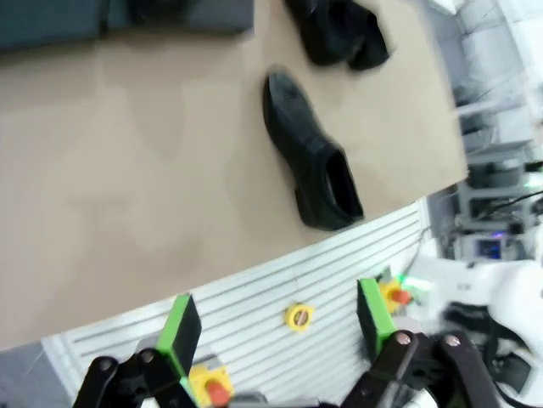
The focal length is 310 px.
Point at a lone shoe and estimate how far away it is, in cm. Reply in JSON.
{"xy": [313, 162], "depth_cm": 41.7}
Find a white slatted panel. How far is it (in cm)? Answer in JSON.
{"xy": [280, 290], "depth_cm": 64.2}
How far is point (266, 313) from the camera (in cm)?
62.5
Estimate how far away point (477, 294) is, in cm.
62.0
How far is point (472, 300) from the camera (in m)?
0.64
